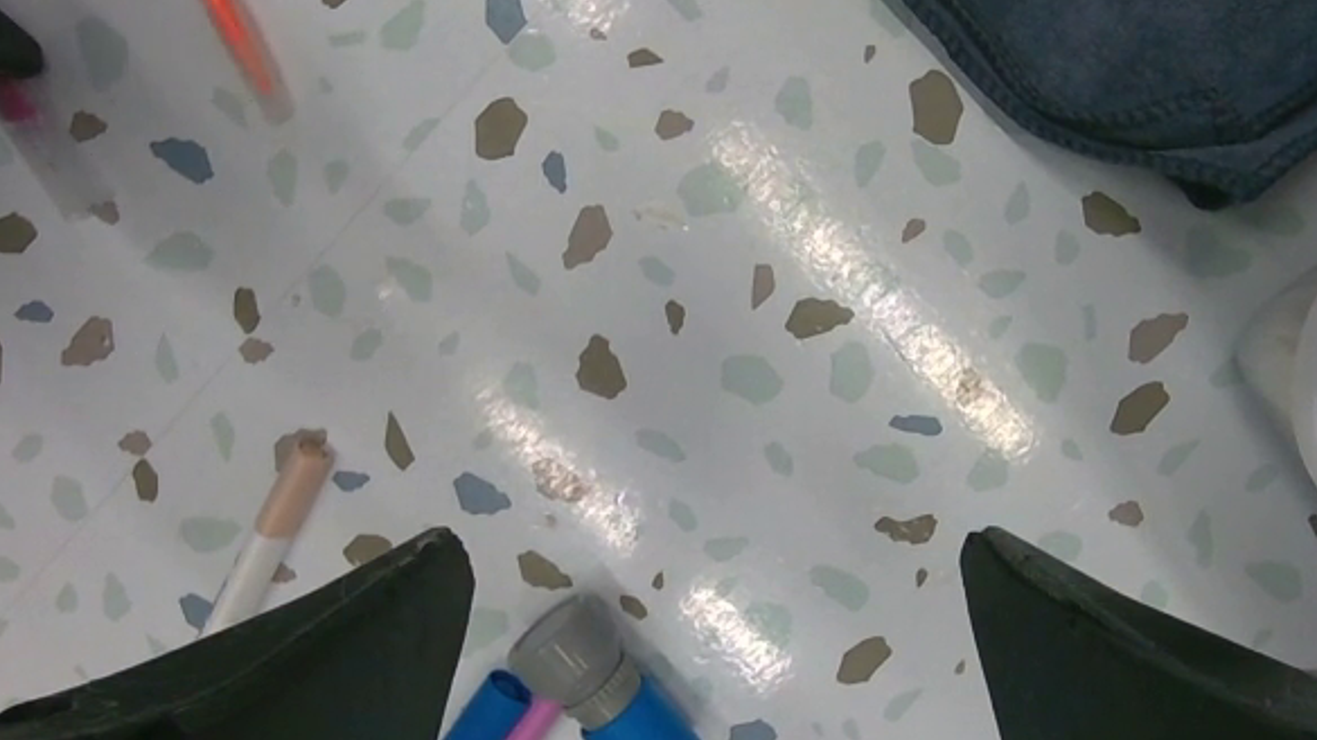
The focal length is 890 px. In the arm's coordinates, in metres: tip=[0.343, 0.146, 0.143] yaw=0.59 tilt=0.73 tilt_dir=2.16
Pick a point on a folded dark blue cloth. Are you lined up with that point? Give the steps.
Folded dark blue cloth: at (1155, 21)
Where the gripper would land, going straight down: (716, 434)
Offset right in the picture ≈ 0.124 m
Offset up in the picture ≈ 0.120 m
Picture right, in the arm's axes = (cos(yaw), sin(yaw)) = (cos(0.59), sin(0.59)) = (0.831, 0.556)
Picture up, in the arm's axes = (-sin(yaw), cos(yaw)) = (-0.556, 0.831)
Move = offset right · picture right + offset up · picture up = 0.124 · (0.831, 0.556) + 0.120 · (-0.556, 0.831) = (0.036, 0.169) m
New position = tip + move = (0.343, 0.146) + (0.036, 0.169) = (0.379, 0.315) m
Length of the move = √(0.036² + 0.169²) = 0.173 m
Lined up (within 0.02 m)? 0.173 ≥ 0.02, so no
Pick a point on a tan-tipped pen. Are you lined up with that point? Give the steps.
Tan-tipped pen: at (273, 524)
Where the gripper would land, going straight down: (716, 434)
Offset right in the picture ≈ -0.140 m
Offset up in the picture ≈ -0.029 m
Picture right, in the arm's axes = (cos(yaw), sin(yaw)) = (cos(0.59), sin(0.59)) = (0.831, 0.556)
Picture up, in the arm's axes = (-sin(yaw), cos(yaw)) = (-0.556, 0.831)
Move = offset right · picture right + offset up · picture up = -0.140 · (0.831, 0.556) + (-0.029) · (-0.556, 0.831) = (-0.100, -0.102) m
New position = tip + move = (0.343, 0.146) + (-0.100, -0.102) = (0.243, 0.044) m
Length of the move = √((-0.100)² + (-0.102)²) = 0.143 m
Lined up (within 0.02 m)? 0.143 ≥ 0.02, so no
